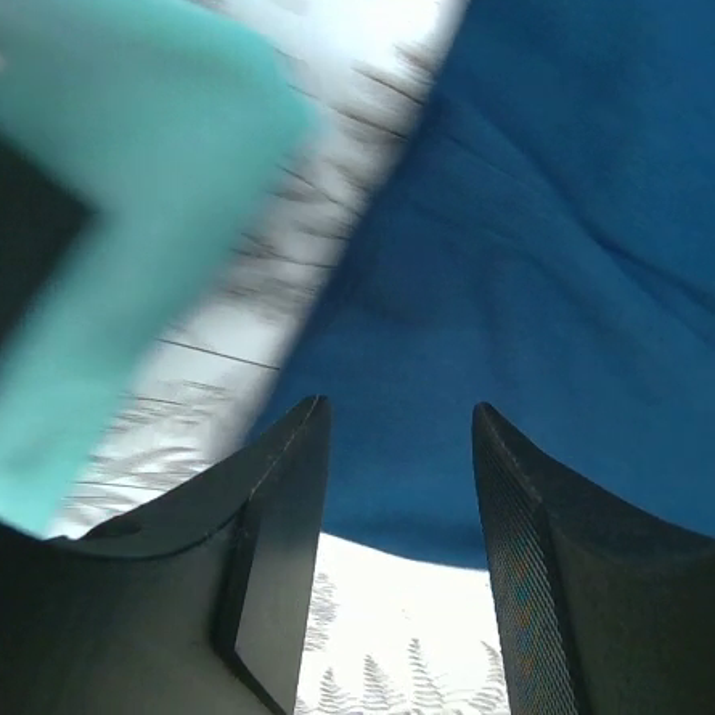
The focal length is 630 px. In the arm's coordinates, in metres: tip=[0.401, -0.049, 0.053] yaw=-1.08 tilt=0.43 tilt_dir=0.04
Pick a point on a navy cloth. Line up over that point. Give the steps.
Navy cloth: pixel (645, 236)
Going straight down, the gripper lands at: (373, 342)
Offset right in the image ≈ 0.072 m
Offset up in the image ≈ 0.031 m
Image right, in the arm's axes = (cos(yaw), sin(yaw)) = (cos(-1.08), sin(-1.08)) = (0.471, -0.882)
Image up, in the arm's axes = (-sin(yaw), cos(yaw)) = (0.882, 0.471)
Move = offset right * image right + offset up * image up = 0.072 * (0.471, -0.882) + 0.031 * (0.882, 0.471) = (0.061, -0.049) m
Target = tip + move = (0.401, -0.049) + (0.061, -0.049) = (0.462, -0.098) m
Distance to move = sqrt(0.061^2 + (-0.049)^2) = 0.078 m
Lined up before the move (within 0.02 m)? 0.078 >= 0.02, so no
